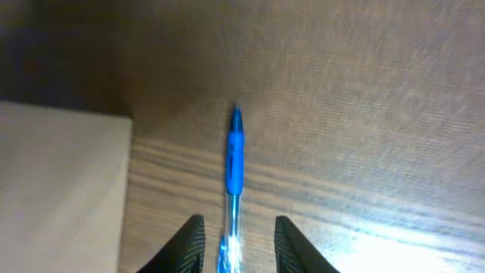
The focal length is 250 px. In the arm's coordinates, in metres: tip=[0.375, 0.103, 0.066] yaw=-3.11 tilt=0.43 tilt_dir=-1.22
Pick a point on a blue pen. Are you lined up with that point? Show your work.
Blue pen: at (236, 160)
Going straight down, the gripper lands at: (256, 184)
Gap right in the picture ≈ -0.012 m
Gap up in the picture ≈ 0.017 m
Picture right, in the arm's axes = (cos(yaw), sin(yaw)) = (cos(-3.11), sin(-3.11)) = (-1.000, -0.032)
Picture up, in the arm's axes = (-sin(yaw), cos(yaw)) = (0.032, -1.000)
Move = gap right × picture right + gap up × picture up = -0.012 × (-1.000, -0.032) + 0.017 × (0.032, -1.000) = (0.013, -0.017) m
Target = tip + move = (0.375, 0.103) + (0.013, -0.017) = (0.388, 0.086) m
Distance to move = √(0.013² + (-0.017)²) = 0.021 m
Lined up (within 0.02 m)? 0.021 ≥ 0.02, so no
